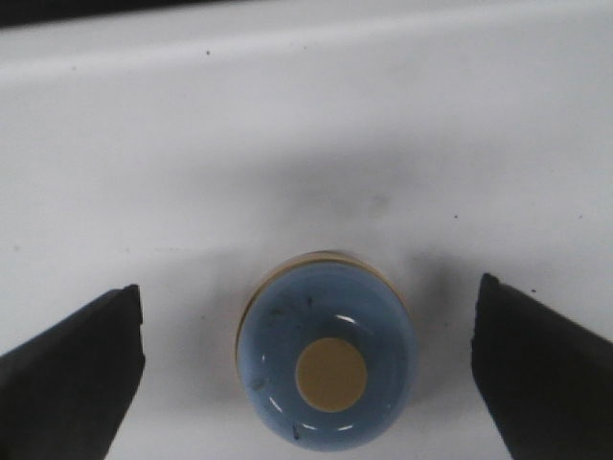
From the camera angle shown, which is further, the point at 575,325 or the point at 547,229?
the point at 547,229

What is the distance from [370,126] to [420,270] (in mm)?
58

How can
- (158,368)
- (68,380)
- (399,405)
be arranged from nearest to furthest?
(68,380), (399,405), (158,368)

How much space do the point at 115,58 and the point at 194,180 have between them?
5.6 centimetres

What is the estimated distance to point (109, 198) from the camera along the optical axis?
17.7 centimetres

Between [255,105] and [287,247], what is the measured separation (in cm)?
5.6

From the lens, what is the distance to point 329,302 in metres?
0.14

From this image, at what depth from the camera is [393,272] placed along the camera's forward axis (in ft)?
0.58

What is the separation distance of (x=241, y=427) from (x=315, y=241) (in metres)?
0.07

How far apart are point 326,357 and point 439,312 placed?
0.201ft

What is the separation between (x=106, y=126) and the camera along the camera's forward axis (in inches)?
7.03

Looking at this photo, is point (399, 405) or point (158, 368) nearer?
point (399, 405)

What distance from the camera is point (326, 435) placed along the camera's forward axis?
0.14m

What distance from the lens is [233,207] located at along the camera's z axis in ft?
0.58

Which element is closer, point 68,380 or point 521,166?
point 68,380

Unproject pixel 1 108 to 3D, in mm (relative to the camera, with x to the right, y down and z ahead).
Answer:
(-115, -38, 178)

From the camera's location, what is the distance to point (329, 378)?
0.439ft

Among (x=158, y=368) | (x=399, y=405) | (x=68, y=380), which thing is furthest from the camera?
(x=158, y=368)

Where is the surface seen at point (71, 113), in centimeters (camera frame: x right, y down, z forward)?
(-8.9, -3.6, 17.9)

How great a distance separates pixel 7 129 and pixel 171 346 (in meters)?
0.10

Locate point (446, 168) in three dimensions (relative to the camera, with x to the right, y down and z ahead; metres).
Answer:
(0.053, -0.016, 0.180)

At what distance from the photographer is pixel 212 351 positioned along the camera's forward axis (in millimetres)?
175

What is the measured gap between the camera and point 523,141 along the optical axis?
182 mm
